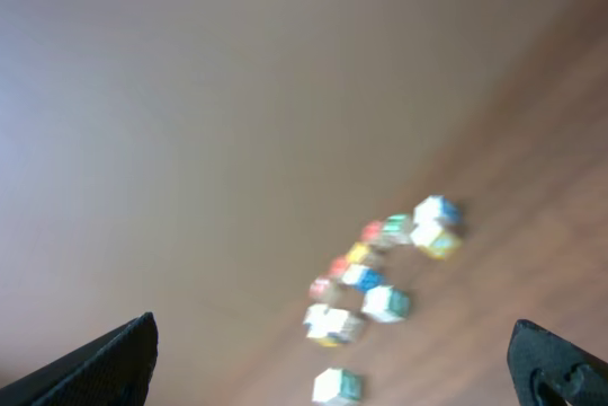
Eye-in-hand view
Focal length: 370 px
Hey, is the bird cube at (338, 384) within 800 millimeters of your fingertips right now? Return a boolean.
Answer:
true
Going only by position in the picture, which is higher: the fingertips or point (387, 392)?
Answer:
the fingertips
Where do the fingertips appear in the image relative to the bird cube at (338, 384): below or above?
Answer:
above
